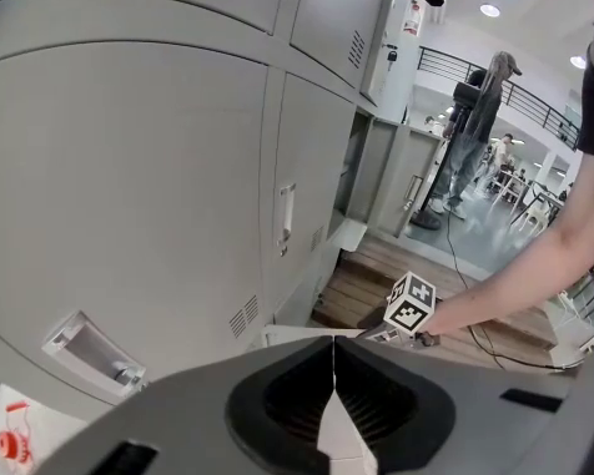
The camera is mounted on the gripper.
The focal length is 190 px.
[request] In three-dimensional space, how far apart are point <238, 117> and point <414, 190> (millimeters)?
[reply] ~647 millimeters
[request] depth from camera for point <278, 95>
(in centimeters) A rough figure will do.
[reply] ~18 centimeters
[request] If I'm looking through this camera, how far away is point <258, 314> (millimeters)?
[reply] ~363 millimeters
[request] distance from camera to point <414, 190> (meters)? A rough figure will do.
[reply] ~0.59 meters
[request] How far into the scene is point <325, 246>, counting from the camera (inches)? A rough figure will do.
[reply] ~26 inches
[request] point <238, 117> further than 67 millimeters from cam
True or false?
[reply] true
